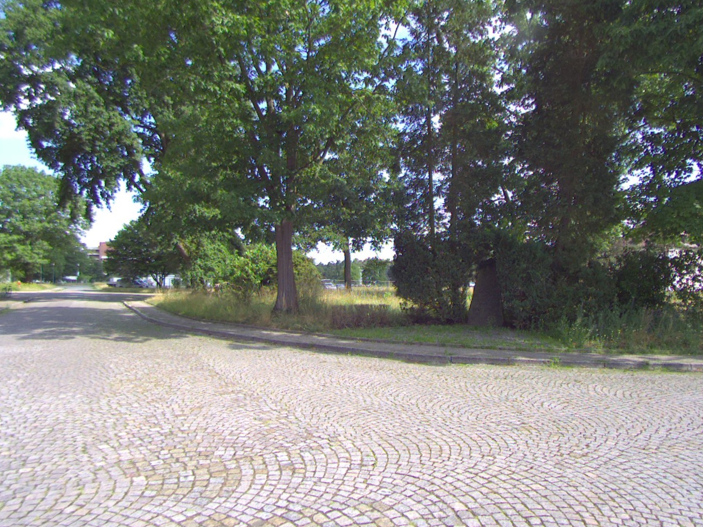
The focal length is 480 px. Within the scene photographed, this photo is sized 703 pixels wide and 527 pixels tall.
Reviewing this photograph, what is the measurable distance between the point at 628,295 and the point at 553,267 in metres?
2.29

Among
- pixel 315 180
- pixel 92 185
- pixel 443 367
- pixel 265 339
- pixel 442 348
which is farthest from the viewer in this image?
pixel 92 185

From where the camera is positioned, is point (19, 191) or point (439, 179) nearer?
point (439, 179)

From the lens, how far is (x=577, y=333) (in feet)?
39.8

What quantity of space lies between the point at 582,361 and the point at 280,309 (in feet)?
29.8

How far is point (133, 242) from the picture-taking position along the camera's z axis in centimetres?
7299

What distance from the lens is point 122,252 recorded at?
77067 mm

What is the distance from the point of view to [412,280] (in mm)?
16674

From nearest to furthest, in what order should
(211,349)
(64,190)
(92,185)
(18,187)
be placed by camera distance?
(211,349)
(64,190)
(92,185)
(18,187)

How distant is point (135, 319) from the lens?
17949 millimetres

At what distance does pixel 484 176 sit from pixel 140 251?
219ft

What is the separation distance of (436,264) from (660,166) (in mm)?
8161

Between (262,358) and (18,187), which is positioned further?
(18,187)

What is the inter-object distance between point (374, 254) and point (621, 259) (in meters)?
29.8

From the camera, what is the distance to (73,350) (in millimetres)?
9431

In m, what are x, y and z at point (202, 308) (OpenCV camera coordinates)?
(-5.90, 1.70, 18.89)

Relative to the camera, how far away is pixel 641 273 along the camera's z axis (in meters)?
15.2

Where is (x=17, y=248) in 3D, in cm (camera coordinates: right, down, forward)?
(-4518, -192, 6421)

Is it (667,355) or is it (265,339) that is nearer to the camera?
(667,355)

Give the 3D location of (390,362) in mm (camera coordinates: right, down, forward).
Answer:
(748, 1838, 9330)

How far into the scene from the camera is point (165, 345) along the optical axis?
34.6 feet

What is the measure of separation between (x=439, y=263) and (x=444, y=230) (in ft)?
3.63

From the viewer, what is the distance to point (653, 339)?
12.2m
